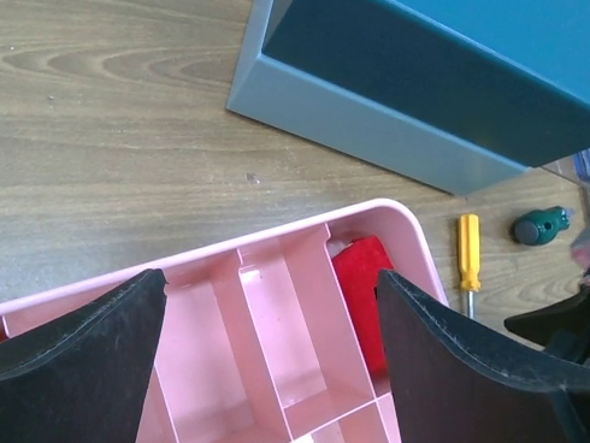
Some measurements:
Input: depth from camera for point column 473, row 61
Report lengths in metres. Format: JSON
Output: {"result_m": 0.268}
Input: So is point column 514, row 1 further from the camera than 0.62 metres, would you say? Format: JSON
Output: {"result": false}
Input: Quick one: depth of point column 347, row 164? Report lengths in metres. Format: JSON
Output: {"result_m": 0.404}
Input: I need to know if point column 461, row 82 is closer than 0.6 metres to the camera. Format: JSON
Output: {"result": true}
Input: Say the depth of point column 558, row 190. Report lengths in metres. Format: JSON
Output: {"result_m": 0.503}
